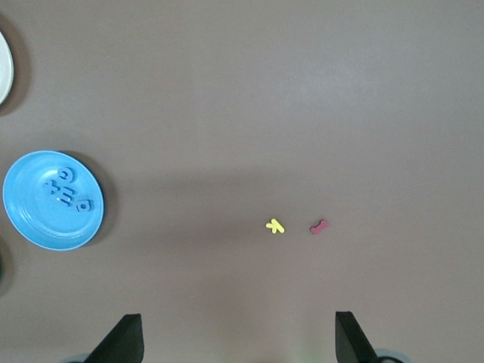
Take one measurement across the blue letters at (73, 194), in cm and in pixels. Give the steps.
True size ≈ 8.9 cm
Opposite edges: (56, 177), (89, 210)
Size in pixels = √((89 − 56)² + (210 − 177)²) = 47 px
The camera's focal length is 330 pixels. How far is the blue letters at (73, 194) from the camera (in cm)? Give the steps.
Distance = focal length × true size / size in pixels = 330 × 8.9 / 47 = 62.5 cm
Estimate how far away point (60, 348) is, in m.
0.732
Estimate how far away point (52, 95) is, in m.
0.606
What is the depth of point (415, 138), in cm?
59.6
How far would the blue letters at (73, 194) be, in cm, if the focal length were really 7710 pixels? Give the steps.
Distance = focal length × true size / size in pixels = 7710 × 8.9 / 47 = 1460.0 cm
